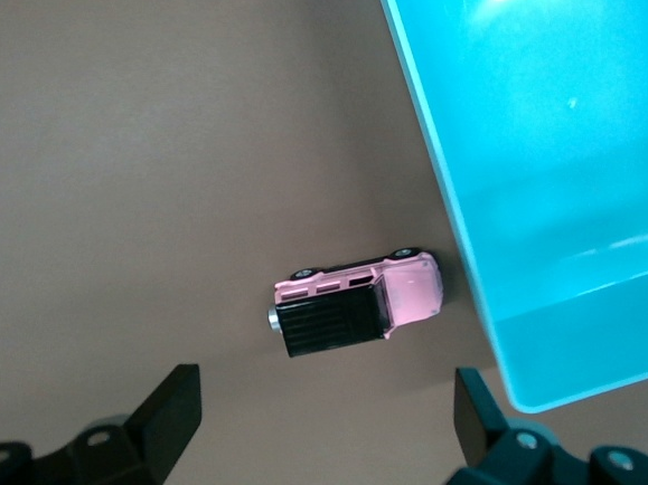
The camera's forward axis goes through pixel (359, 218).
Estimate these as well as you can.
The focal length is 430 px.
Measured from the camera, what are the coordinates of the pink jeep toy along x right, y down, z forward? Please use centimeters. (-1.2, 6.1, 30.3)
